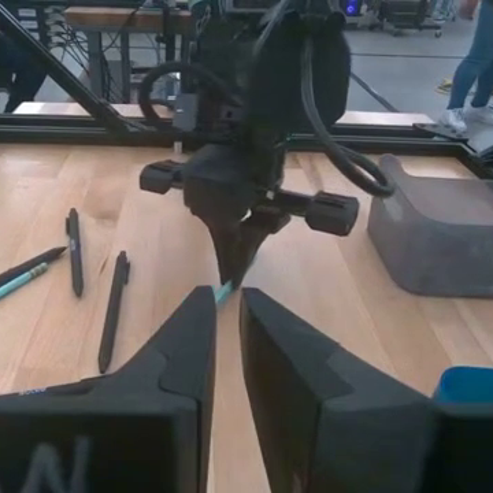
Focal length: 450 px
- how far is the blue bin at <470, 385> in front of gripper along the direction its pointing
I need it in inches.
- 4.6 inches.
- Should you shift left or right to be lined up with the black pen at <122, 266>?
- Left.
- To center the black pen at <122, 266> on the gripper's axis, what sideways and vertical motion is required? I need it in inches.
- Left by 2.7 inches / down by 4.5 inches.
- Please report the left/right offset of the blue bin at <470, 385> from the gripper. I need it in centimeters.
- Right by 15.7 centimeters.
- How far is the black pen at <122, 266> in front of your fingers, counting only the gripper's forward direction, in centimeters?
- 29.5 centimeters.
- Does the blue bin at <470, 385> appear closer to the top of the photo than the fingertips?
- No.
